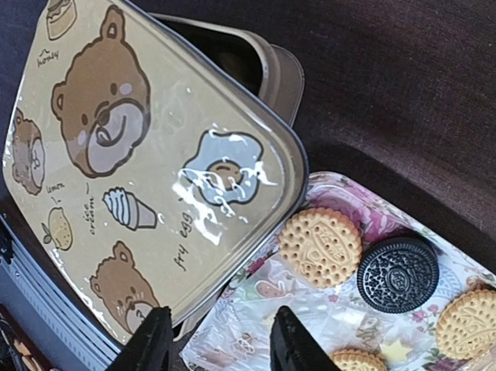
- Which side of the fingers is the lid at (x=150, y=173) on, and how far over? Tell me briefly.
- About 0.031 meters left.
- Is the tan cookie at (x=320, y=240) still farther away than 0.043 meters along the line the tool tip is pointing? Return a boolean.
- true
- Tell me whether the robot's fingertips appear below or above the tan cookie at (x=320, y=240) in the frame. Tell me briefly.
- In the frame, the robot's fingertips are below the tan cookie at (x=320, y=240).
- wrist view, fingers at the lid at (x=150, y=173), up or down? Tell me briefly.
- Move the hand up.
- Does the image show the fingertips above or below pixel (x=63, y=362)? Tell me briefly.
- In the image, the fingertips are above pixel (x=63, y=362).
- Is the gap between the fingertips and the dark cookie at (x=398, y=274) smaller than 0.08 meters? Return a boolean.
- false
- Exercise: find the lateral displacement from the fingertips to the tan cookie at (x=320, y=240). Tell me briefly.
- It comes to 0.054 meters right.
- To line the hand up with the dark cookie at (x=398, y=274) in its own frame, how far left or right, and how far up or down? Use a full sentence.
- It's 0.092 meters right and 0.020 meters down in the gripper's frame.
